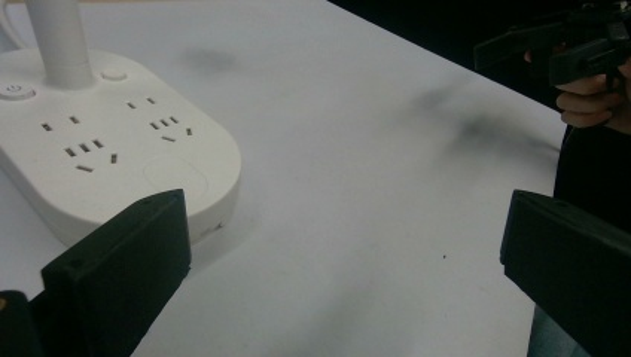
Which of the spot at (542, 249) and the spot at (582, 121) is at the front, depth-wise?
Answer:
spot at (542, 249)
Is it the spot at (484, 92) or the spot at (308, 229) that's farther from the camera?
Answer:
spot at (484, 92)
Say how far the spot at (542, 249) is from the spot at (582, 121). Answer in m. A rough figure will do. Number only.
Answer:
0.33
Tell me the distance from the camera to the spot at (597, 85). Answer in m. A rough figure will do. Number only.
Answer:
0.29
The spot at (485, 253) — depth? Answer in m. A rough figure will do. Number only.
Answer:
0.22
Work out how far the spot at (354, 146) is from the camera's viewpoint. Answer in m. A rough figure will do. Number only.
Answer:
0.28
